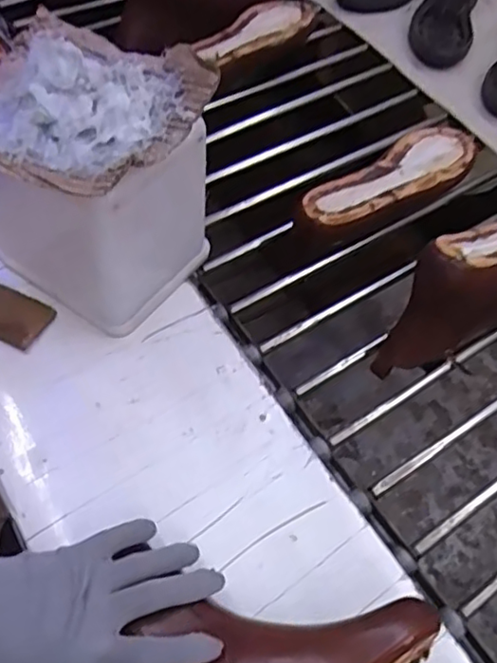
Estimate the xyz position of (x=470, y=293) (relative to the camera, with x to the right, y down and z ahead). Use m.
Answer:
(0.211, -0.035, 0.594)

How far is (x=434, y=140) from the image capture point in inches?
28.87

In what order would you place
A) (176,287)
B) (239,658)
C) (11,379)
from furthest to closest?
(176,287) > (11,379) > (239,658)

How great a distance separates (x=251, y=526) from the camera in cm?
48.3

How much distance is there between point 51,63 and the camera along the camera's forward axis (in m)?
0.445

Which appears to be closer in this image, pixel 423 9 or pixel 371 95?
pixel 371 95

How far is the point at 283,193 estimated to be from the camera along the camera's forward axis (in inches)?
30.31

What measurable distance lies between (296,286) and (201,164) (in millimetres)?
197

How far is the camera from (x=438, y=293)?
1.913ft

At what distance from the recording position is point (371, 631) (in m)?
0.375

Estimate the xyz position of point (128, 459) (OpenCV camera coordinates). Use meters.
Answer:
(-0.098, 0.105, 0.501)

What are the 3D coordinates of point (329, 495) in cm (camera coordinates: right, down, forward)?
(6.6, 13.5, 50.2)

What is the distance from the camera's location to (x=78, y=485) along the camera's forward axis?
485 millimetres

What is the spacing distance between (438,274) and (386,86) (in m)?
0.442

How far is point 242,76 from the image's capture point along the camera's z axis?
0.845 meters

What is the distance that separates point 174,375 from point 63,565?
204mm

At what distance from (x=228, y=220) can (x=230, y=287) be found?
79 mm

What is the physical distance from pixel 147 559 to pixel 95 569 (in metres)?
0.036

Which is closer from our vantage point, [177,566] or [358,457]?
[177,566]

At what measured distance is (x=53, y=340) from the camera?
1.834 feet

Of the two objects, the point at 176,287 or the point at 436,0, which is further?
the point at 436,0

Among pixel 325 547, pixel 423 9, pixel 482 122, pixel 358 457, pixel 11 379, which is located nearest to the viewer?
pixel 325 547

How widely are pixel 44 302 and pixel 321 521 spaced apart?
1.050 feet
